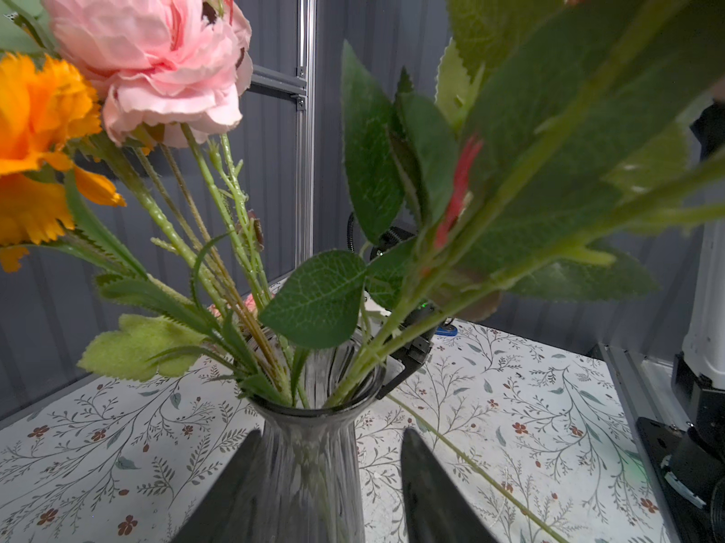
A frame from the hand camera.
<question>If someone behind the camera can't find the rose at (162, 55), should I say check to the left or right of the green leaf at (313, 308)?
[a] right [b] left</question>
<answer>b</answer>
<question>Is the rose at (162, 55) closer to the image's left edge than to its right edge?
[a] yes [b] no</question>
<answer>a</answer>
